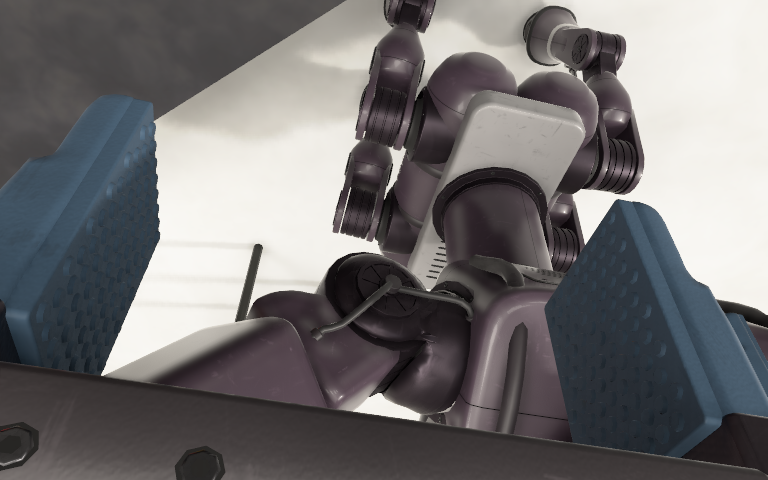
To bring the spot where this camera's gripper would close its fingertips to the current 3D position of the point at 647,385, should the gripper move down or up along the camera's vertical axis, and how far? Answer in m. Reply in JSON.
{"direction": "down", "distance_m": 0.030}

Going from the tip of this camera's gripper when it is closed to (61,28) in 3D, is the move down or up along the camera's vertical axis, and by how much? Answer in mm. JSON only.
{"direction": "up", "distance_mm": 169}

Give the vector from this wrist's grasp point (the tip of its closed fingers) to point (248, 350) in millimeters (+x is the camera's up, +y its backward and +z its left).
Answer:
(-77, -257, 88)

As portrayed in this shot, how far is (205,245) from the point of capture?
193.6 centimetres

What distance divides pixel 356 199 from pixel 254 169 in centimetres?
69.2

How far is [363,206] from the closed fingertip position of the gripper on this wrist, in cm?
98.7

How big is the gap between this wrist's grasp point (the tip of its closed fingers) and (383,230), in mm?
993

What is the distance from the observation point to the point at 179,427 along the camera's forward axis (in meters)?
0.06

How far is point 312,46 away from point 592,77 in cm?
68.4

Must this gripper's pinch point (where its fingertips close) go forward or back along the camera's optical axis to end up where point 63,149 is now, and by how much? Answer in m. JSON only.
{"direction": "back", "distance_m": 0.035}

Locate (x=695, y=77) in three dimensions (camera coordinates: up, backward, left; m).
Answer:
(0.409, -1.490, -0.784)

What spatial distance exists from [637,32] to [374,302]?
1.25m

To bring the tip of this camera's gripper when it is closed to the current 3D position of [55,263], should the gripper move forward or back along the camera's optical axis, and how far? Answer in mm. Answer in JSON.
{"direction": "back", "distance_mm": 50}

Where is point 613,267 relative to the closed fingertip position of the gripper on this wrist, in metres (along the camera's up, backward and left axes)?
(-0.010, 0.010, -0.048)

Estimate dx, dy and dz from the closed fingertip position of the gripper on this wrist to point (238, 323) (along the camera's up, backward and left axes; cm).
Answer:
(-6.8, -31.7, 10.9)

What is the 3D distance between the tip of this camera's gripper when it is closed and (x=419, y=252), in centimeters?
96.9

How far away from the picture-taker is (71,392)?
6.1 cm

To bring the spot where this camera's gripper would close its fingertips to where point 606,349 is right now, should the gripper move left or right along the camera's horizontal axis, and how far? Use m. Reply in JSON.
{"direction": "right", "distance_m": 0.045}

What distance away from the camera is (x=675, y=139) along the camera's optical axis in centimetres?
161.8

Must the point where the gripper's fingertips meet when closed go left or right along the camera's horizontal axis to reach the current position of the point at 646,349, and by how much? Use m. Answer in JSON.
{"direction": "right", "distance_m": 0.048}
